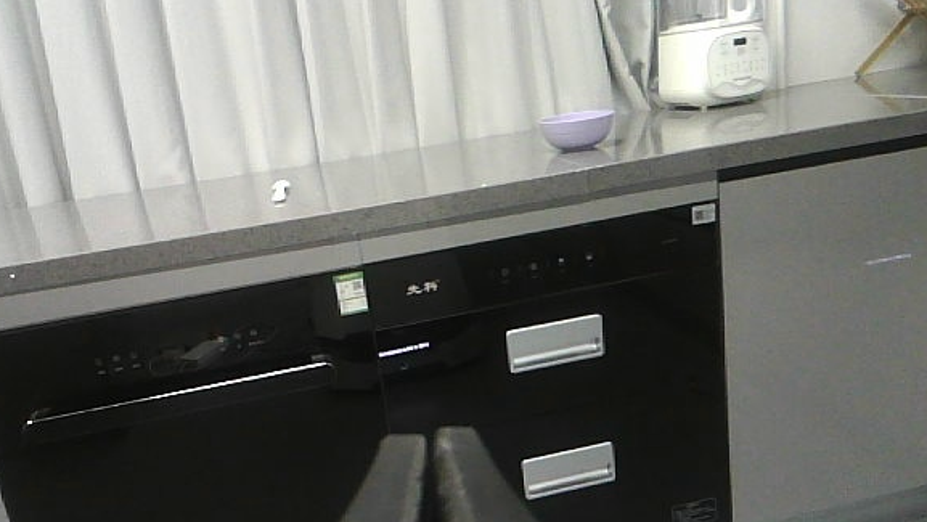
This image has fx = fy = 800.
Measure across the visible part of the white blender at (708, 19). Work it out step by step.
True span: about 24.4 cm
Endpoints: (658, 20), (763, 19)
Span in pixels = sqrt((763 - 658)^2 + (20 - 19)^2) = 105 px
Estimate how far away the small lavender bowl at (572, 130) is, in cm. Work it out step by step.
True span: about 11.5 cm
Endpoints: (544, 133), (611, 128)
Span in pixels = sqrt((611 - 544)^2 + (133 - 128)^2) = 67 px
Distance = focal length * true span / span in pixels = 800 * 11.5 / 67 = 137.3 cm
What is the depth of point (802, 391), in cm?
142.3
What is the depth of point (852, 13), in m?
1.917
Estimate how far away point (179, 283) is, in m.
1.172
